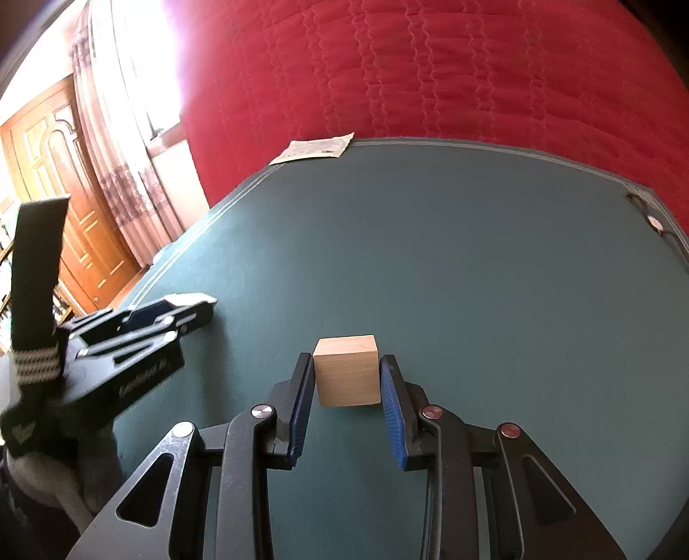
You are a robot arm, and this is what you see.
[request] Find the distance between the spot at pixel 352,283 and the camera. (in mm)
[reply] 193 mm.
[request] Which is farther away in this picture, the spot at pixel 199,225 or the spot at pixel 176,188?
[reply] The farther one is the spot at pixel 176,188.
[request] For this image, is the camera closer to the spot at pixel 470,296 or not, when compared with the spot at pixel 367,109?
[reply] yep
